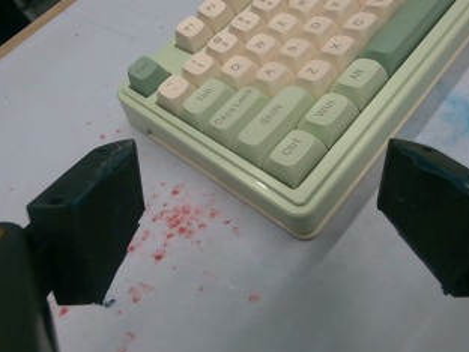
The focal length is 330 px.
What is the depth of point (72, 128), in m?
0.237
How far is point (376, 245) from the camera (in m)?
0.130
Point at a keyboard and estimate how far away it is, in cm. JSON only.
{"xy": [281, 88], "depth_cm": 15.6}
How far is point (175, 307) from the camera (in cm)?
14.1
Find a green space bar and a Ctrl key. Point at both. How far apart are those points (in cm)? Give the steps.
Green space bar: at (400, 35), depth ≈ 14.9 cm
Ctrl key: at (296, 154), depth ≈ 13.0 cm
Offset across the image ≈ 7.6 cm
Depth offset = 14.9 - 13.0 = 1.9 cm
Total distance = sqrt(offset across the image^2 + depth offset^2) = sqrt(7.6^2 + 1.9^2) = 7.8 cm
